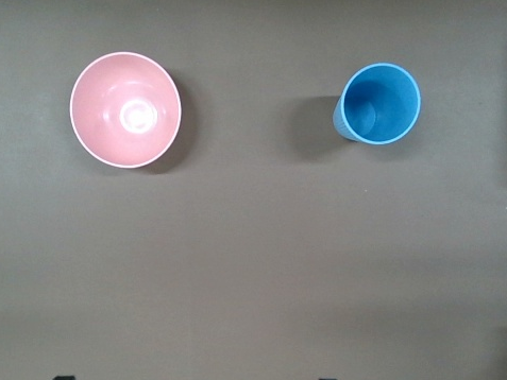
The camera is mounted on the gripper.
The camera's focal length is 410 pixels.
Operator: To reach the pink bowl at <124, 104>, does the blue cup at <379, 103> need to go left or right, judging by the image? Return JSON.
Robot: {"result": "left"}
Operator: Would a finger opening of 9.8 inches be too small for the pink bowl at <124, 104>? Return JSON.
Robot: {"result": false}
